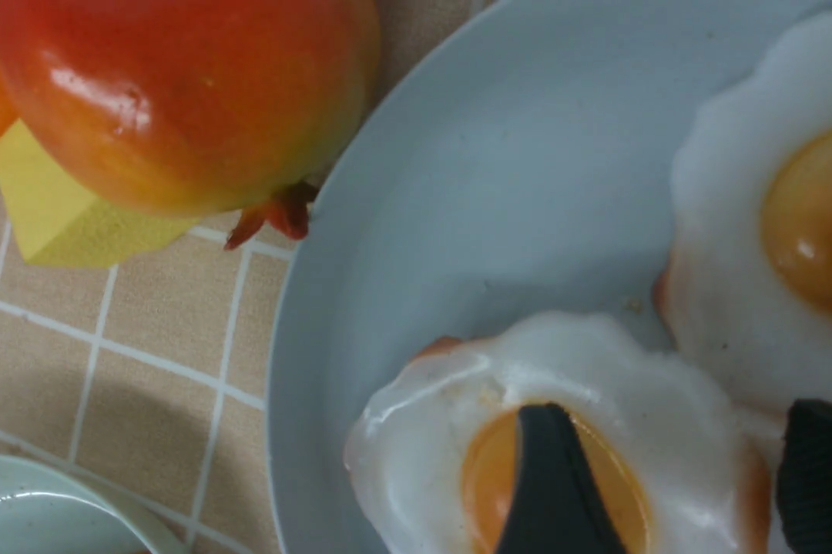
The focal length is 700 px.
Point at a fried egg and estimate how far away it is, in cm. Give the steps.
Position in the image: (765, 291)
Opposite edges: (765, 54), (765, 412)
Size in the image = 412 − 54 = 358 px
Actual size ≈ 6.8 cm
Distance = focal length × actual size ÷ size in the image = 700 × 6.8 ÷ 358 = 13.3 cm
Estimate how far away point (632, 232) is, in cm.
14.8
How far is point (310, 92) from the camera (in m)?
0.140
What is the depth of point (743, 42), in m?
0.136
